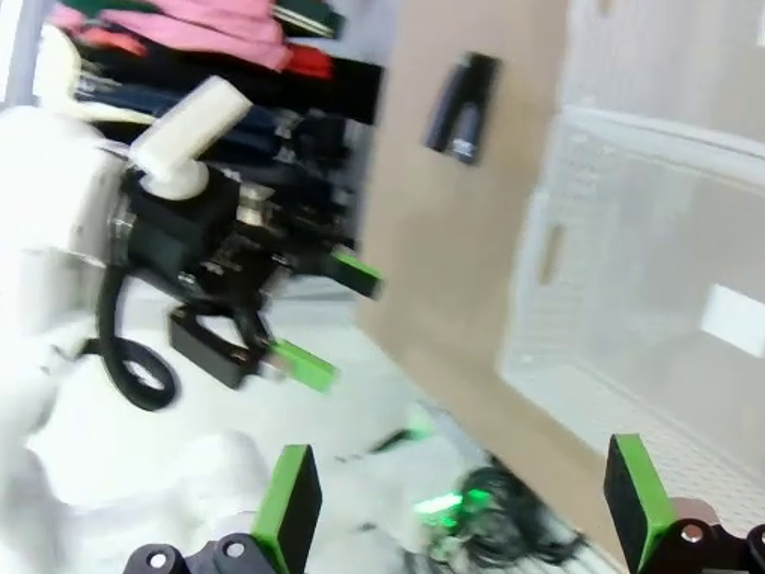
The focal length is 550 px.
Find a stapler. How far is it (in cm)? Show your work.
Location: (463, 109)
Edges: (440, 97), (487, 113)
Apparent span = sqrt((487 - 440)**2 + (113 - 97)**2) = 50 px
Physical span ~ 5.2 cm
Distance from the camera = focal length * physical span / apparent span = 550 * 5.2 / 50 = 57.2 cm
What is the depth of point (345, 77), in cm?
166.6
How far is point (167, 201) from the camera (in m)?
0.295
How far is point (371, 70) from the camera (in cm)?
173.2
